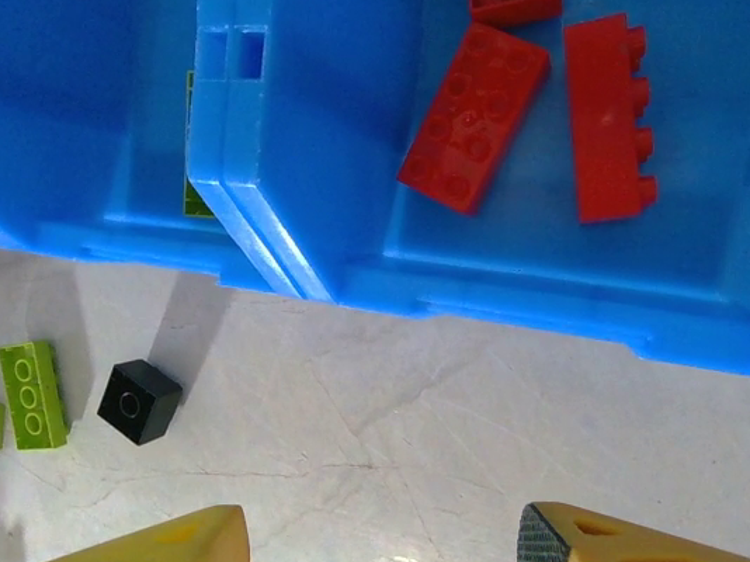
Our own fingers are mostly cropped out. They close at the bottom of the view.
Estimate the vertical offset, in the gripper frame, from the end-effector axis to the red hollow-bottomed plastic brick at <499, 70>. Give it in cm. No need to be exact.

Roughly 7 centimeters up.

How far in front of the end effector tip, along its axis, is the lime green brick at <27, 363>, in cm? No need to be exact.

Estimated 21 centimeters.

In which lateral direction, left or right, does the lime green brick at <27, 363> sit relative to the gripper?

left

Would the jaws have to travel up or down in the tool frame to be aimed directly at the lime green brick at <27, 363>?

You'd move down.

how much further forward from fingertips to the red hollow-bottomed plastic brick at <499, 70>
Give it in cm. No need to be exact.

About 15 centimeters.

